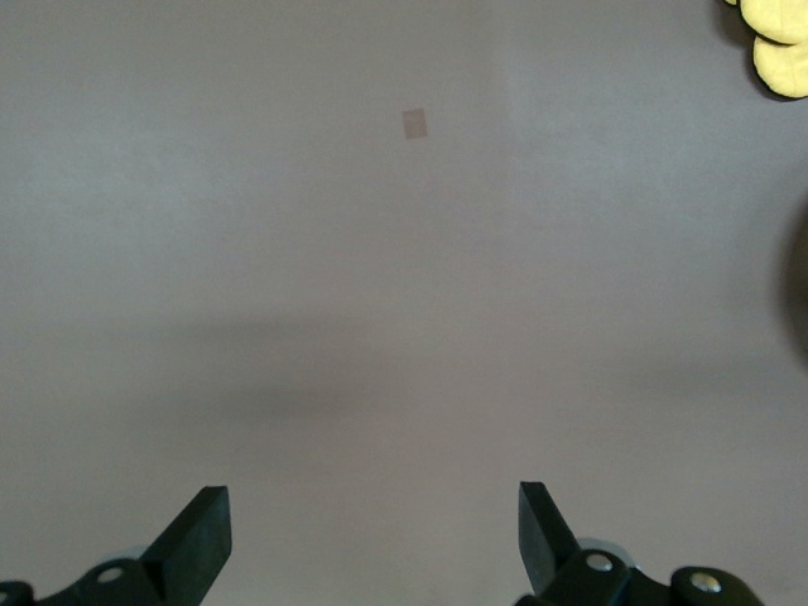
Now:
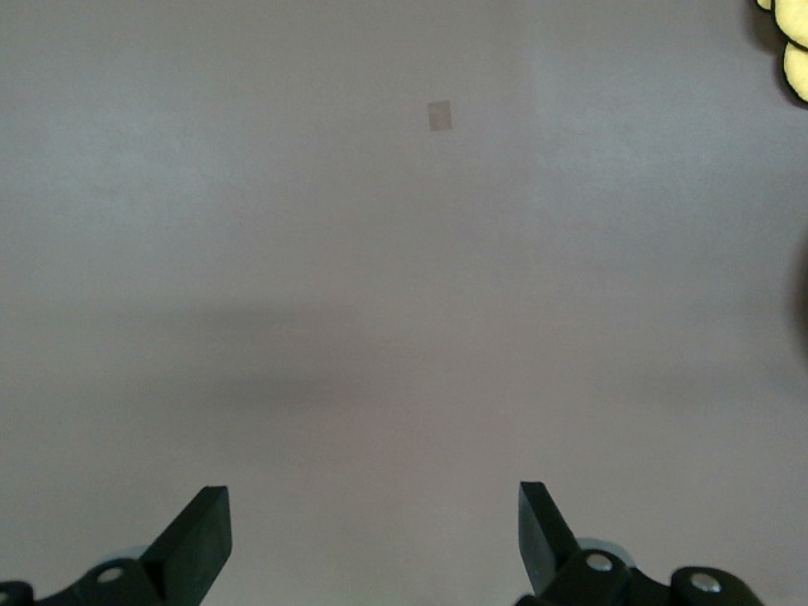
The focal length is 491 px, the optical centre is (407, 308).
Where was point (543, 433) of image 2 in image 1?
[533, 436]
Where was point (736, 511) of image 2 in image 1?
[733, 508]
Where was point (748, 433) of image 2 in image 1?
[740, 428]
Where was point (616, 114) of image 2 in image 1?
[590, 114]
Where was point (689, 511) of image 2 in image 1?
[686, 509]
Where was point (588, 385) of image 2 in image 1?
[577, 386]
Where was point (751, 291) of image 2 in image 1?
[735, 284]
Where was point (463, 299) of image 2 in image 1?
[447, 304]
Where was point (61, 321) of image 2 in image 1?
[51, 341]
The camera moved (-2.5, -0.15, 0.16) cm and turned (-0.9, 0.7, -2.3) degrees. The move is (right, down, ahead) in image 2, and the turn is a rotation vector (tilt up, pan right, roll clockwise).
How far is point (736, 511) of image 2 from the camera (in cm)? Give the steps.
Match in image 1: (733, 508)
Lens distortion: small
Without the rotation = (733, 508) rotated by (0.9, -0.7, 2.3) degrees = (714, 510)
Shift in x = 714 - 736 = -22 px
Pixels from centre = 714 - 407 = 307 px
Depth = (focal length * move right - pixels from centre * move ahead) / shift = (491 * (-2.5) - 307 * 0.16) / (-22) = (-1227.5 - 49.12) / (-22) = -1276.62 / (-22) = 58.0 cm
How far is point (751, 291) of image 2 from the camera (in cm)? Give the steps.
Match in image 1: (735, 284)
Lens distortion: small
Without the rotation = (735, 284) rotated by (0.9, -0.7, 2.3) degrees = (727, 289)
Shift in x = 727 - 751 = -24 px
Pixels from centre = 727 - 407 = 320 px
Depth = (focal length * move right - pixels from centre * move ahead) / shift = (491 * (-2.5) - 320 * 0.16) / (-24) = (-1227.5 - 51.2) / (-24) = -1278.7 / (-24) = 53.3 cm
